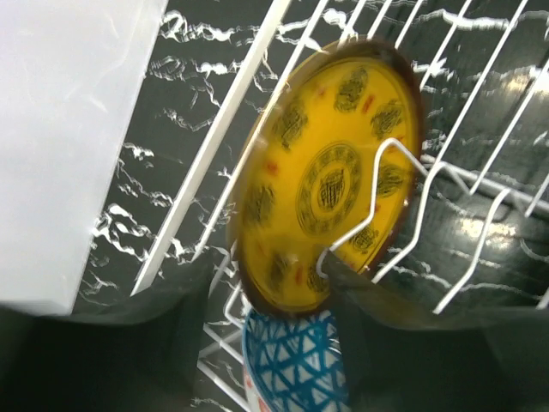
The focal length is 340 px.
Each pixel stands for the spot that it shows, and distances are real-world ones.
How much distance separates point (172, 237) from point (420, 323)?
0.278 m

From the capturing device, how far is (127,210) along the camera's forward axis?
33.7 cm

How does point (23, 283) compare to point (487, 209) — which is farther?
point (23, 283)

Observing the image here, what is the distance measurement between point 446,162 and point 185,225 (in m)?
0.223

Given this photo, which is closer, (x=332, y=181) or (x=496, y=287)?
(x=332, y=181)

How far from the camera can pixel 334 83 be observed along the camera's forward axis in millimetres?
152

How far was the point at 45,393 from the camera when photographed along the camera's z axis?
0.038m

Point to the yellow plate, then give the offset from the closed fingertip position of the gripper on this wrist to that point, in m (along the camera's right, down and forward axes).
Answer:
(330,176), offset (0.031, -0.037, 0.028)

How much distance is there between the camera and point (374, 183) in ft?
0.623

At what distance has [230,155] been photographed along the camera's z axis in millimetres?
300

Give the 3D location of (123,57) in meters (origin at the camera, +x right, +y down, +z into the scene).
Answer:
(-0.149, -0.148, 0.324)

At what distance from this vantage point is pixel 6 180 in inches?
10.41

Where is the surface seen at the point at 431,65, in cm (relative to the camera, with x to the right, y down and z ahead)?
(11.5, -10.6, 24.4)

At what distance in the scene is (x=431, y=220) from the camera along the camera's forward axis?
0.235 m

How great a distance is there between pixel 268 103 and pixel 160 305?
0.242m

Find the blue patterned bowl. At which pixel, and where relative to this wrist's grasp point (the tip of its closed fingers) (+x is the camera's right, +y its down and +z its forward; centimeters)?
(296,365), offset (1.4, 7.0, 4.2)

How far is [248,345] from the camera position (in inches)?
6.68

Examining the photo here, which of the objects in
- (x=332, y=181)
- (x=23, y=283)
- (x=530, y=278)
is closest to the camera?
(x=332, y=181)

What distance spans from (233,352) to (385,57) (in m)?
0.244
